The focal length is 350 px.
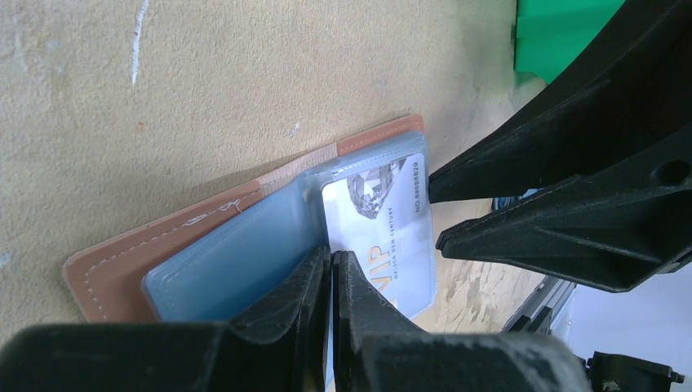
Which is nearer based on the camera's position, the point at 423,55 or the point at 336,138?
the point at 336,138

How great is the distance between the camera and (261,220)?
125 millimetres

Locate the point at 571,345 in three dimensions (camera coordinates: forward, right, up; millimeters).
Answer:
(688, 437, -291)

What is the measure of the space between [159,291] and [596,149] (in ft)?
0.620

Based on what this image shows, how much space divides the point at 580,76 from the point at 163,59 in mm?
153

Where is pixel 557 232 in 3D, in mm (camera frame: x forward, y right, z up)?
(136, 81, -13)

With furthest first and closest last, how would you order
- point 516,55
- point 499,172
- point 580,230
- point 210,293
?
point 516,55 → point 499,172 → point 580,230 → point 210,293

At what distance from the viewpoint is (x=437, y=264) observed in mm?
245

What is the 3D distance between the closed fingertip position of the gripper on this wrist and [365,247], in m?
0.016

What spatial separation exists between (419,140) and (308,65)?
0.199ft

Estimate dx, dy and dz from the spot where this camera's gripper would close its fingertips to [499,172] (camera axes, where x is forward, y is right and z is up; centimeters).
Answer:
(2.0, 7.9, 3.7)

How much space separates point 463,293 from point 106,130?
0.272m

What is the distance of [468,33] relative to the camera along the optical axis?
0.219m

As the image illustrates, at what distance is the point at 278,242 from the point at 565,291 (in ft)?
2.093

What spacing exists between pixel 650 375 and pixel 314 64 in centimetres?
46.4

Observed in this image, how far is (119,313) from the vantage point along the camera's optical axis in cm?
10.0

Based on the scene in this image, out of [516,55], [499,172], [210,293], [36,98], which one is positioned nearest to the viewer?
[36,98]

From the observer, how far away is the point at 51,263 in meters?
0.088

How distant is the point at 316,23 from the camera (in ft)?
0.440

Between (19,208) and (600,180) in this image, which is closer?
(19,208)

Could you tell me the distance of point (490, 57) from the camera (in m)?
0.247

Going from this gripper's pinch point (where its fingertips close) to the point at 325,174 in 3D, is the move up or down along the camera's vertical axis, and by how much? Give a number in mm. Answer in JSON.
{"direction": "up", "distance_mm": 34}

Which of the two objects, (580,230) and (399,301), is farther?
(399,301)

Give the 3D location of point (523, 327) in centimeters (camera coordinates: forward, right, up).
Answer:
(44.5, 22.0, -16.4)

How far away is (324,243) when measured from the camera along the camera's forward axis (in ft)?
0.473

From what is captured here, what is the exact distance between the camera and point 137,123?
3.80 inches

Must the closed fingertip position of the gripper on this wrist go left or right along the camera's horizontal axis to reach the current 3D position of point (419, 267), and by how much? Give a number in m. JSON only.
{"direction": "right", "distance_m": 0.043}
